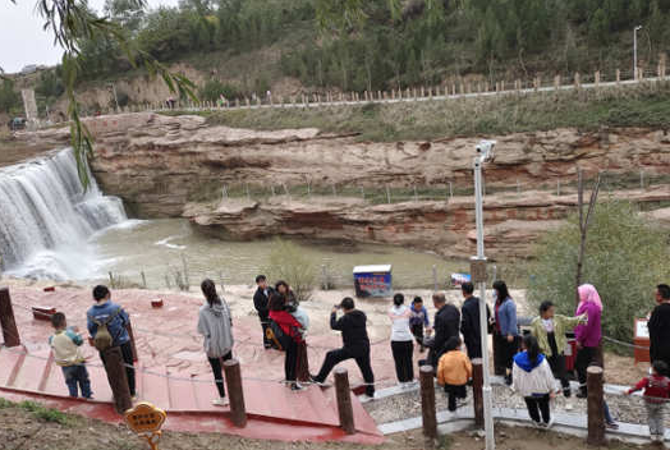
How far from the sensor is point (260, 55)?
61.4 meters

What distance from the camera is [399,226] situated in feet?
94.8

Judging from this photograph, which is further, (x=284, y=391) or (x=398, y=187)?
(x=398, y=187)

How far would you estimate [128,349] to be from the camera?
22.4 feet

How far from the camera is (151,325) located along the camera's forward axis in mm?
10538

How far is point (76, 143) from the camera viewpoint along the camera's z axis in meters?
3.91

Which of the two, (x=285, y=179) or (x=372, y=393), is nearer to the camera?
(x=372, y=393)

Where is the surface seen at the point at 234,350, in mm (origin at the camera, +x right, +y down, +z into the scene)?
(-1785, 2240, 9620)

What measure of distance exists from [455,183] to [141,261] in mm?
17100

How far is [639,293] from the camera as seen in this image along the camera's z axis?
11.0m

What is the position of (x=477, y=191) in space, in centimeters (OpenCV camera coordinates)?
(154, -37, 594)

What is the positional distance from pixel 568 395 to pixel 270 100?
37590 millimetres

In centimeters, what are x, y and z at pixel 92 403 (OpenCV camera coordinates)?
(-299, 220, 665)

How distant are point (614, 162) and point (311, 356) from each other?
23.6 metres

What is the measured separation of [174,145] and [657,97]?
92.8 feet

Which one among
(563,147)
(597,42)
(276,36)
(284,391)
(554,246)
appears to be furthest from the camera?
(276,36)

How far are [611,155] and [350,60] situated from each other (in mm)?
26849

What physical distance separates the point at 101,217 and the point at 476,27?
3460cm

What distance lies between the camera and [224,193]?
3443 cm

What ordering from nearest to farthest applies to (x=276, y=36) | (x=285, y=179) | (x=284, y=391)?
(x=284, y=391), (x=285, y=179), (x=276, y=36)

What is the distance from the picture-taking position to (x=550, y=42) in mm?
44668

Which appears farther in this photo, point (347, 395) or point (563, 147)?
point (563, 147)

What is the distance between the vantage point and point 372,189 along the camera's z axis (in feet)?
103
